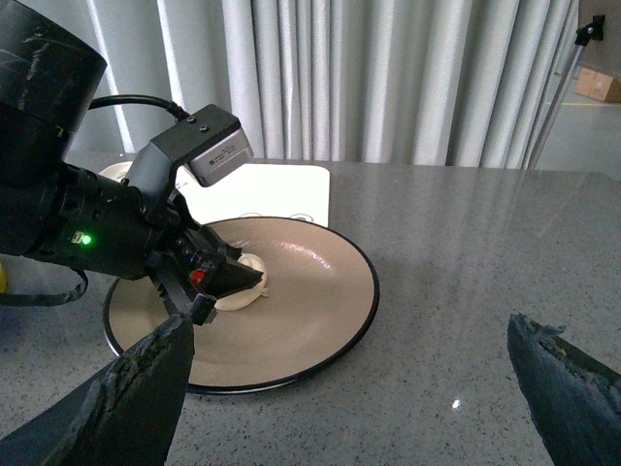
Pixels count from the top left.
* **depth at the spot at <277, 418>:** 26.9 cm
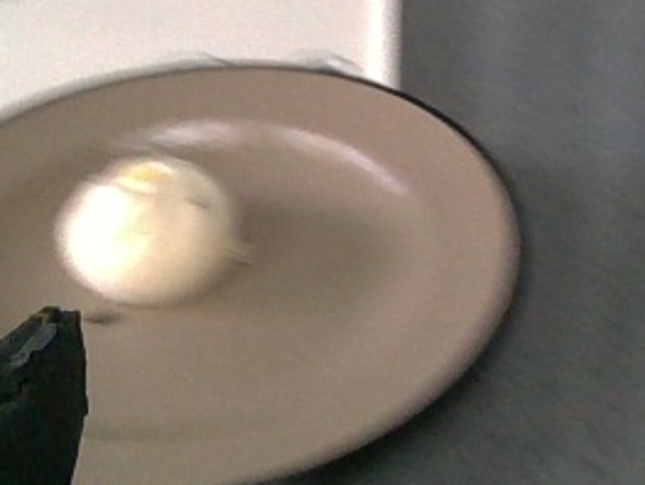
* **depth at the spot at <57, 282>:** 35.0 cm
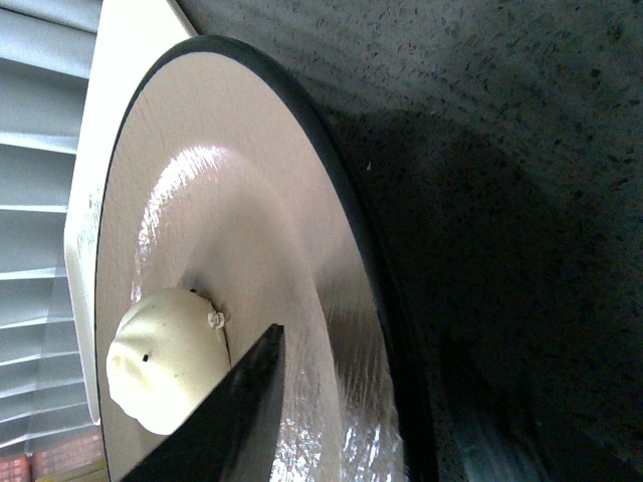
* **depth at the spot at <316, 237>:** 8.7 cm
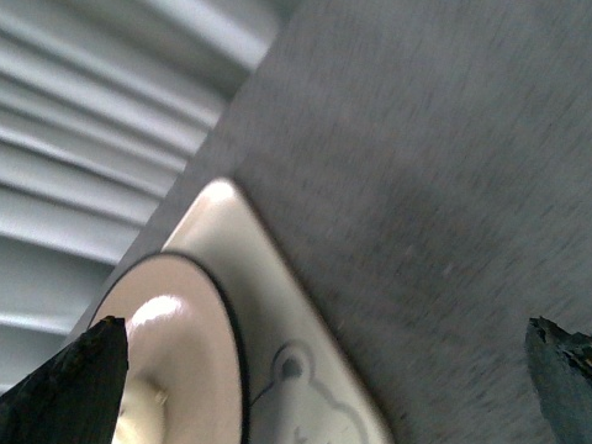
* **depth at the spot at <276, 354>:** 29.8 cm
